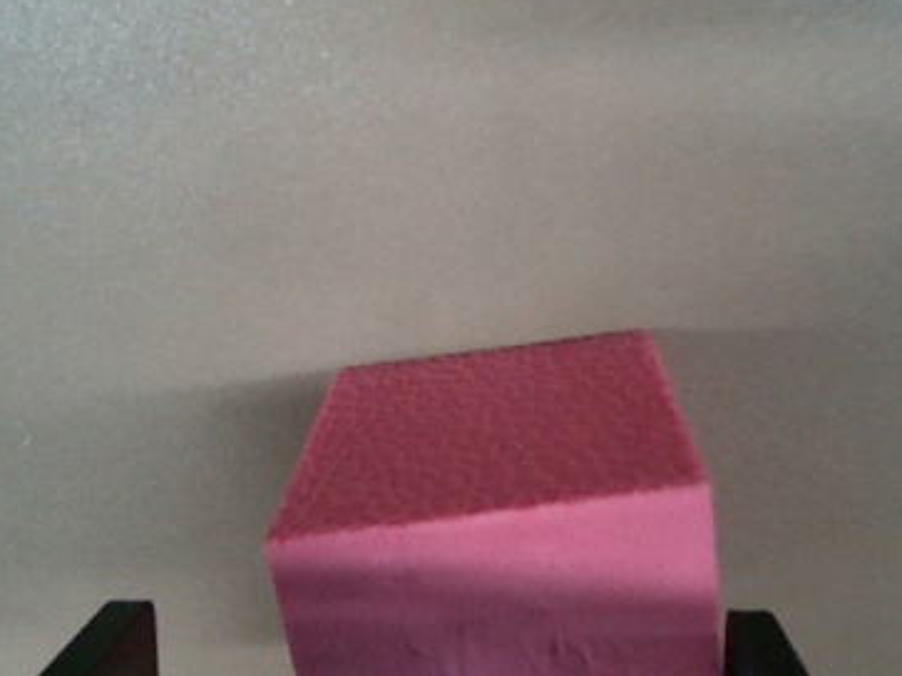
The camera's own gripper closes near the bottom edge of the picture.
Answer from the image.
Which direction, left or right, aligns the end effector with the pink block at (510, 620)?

right

